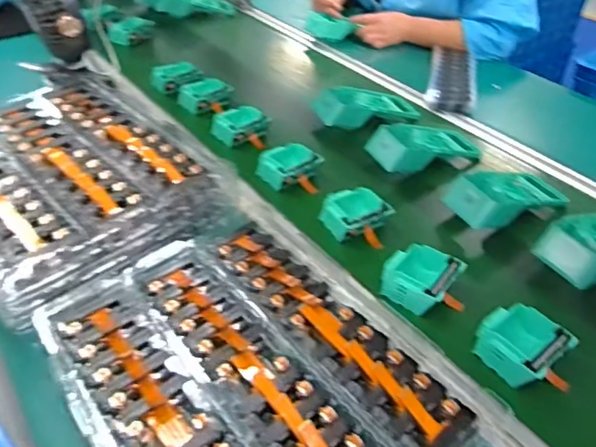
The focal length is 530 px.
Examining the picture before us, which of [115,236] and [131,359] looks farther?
[115,236]

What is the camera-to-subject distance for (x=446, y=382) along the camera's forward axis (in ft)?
1.607

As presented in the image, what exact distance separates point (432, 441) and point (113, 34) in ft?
3.587

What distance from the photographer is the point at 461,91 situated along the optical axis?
1.014 m

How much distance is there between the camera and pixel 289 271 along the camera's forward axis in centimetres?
60.2

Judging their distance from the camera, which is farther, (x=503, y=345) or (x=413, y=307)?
(x=413, y=307)

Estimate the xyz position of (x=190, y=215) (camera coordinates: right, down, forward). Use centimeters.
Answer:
(-12.7, -1.2, 66.0)

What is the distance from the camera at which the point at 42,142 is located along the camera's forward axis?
741 mm

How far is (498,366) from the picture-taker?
542 millimetres

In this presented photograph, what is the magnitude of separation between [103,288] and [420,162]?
0.500 meters

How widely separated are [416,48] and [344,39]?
0.592 ft

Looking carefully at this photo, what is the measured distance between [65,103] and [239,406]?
22.16 inches

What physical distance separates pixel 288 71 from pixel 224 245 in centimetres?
80.4

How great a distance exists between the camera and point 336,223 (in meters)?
0.693

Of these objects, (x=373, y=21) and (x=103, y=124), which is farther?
(x=373, y=21)

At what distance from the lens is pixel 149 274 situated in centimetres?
61.1

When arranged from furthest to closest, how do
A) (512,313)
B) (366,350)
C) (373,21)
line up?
(373,21), (512,313), (366,350)

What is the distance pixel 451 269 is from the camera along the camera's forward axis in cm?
61.6

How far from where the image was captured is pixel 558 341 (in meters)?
0.529

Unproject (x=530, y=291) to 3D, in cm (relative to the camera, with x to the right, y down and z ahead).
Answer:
(28.8, 8.4, 63.8)

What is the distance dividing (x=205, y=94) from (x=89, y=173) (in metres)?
0.332

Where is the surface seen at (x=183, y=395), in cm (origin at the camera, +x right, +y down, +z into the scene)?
(-9.8, 14.8, 49.8)

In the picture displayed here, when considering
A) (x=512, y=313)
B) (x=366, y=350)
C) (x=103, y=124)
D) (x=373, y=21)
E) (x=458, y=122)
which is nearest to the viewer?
(x=366, y=350)
